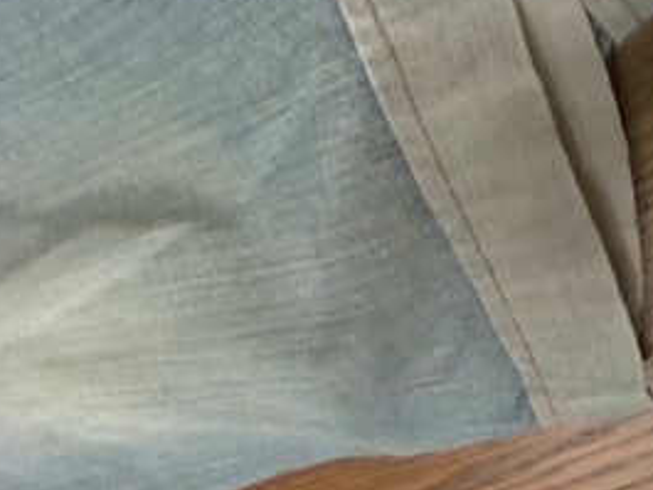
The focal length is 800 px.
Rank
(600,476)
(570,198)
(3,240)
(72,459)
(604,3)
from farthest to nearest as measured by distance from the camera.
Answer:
(72,459) → (3,240) → (600,476) → (570,198) → (604,3)

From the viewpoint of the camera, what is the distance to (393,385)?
0.253 metres

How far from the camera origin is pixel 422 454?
262 millimetres

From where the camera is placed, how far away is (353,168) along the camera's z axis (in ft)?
0.746

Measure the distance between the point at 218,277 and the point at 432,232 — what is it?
72mm

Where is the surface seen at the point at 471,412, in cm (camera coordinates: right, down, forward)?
(4.6, 5.3, 24.8)

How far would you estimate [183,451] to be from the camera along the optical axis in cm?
29.3

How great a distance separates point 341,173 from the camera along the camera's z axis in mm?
229

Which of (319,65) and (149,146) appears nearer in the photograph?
(319,65)

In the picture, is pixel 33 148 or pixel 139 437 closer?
pixel 33 148

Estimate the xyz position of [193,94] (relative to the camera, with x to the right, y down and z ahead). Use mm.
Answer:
(-37, -42, 234)

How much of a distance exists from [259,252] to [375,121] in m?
0.057

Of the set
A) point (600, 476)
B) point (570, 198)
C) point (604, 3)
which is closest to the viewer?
point (604, 3)

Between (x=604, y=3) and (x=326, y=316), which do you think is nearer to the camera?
(x=604, y=3)

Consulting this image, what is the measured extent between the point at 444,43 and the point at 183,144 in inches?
3.28

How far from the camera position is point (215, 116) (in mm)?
234

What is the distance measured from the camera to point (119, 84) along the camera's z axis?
0.240 m

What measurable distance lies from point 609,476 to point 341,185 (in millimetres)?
124

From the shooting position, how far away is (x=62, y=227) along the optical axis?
0.878 feet

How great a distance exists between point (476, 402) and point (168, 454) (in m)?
0.119

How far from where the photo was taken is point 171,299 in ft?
0.873

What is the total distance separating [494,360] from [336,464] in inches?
2.83

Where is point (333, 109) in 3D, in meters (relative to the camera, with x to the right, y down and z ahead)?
(0.002, -0.037, 0.222)
